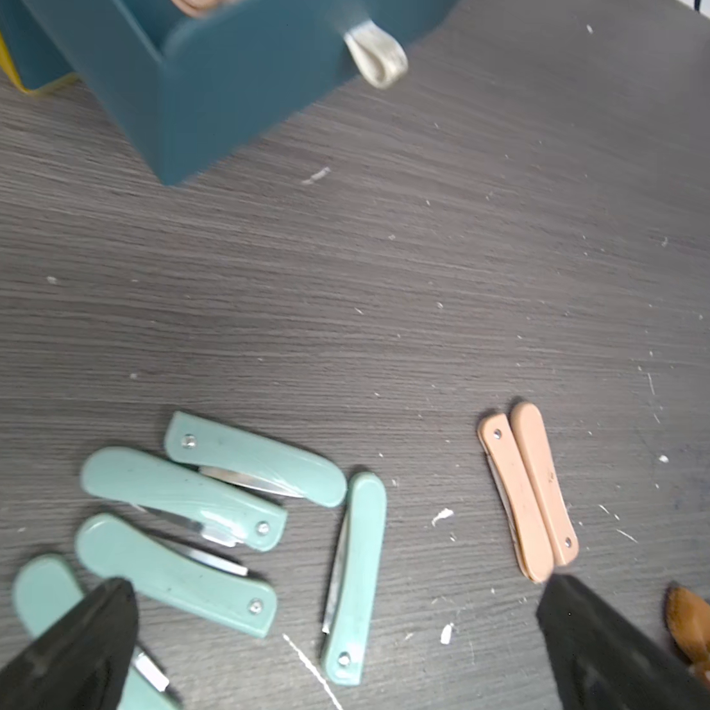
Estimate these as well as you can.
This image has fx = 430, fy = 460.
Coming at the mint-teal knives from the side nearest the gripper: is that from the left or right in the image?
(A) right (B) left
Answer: A
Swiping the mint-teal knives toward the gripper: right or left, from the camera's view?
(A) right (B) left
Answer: A
